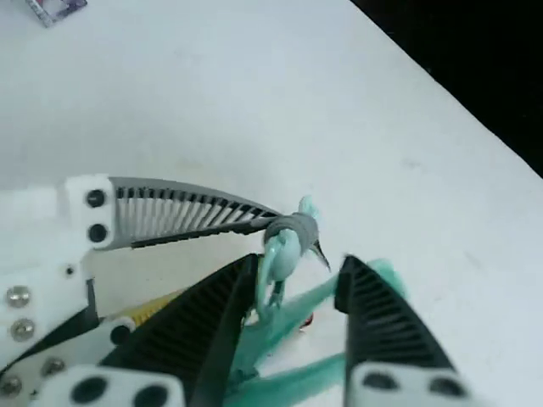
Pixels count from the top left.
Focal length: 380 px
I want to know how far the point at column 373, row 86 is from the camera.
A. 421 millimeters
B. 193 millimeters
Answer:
A. 421 millimeters
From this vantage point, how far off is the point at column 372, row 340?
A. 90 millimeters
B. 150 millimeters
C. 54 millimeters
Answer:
A. 90 millimeters
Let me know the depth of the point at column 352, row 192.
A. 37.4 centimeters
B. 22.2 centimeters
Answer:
A. 37.4 centimeters
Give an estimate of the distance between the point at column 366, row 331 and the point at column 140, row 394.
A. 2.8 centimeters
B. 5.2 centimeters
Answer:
B. 5.2 centimeters
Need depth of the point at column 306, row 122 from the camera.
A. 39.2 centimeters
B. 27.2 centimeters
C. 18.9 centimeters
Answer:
A. 39.2 centimeters
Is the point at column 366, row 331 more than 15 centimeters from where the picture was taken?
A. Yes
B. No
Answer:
B. No
